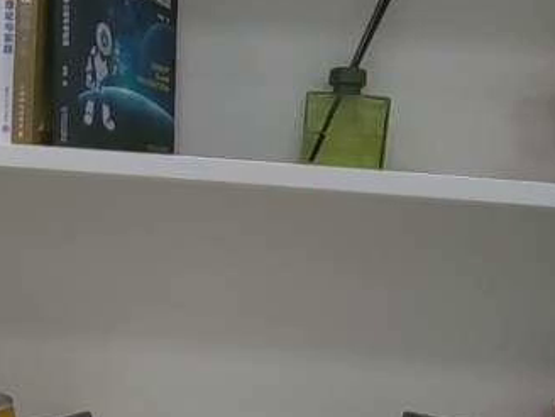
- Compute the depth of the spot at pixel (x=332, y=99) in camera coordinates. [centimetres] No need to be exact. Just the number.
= 72
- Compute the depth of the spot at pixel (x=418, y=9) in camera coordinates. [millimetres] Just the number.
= 768
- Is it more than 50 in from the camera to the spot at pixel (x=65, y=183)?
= no
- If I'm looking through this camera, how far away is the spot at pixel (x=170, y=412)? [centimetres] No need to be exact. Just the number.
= 76
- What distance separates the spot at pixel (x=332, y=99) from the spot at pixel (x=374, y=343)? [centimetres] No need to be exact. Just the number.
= 28
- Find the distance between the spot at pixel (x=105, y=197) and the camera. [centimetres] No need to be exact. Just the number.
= 75
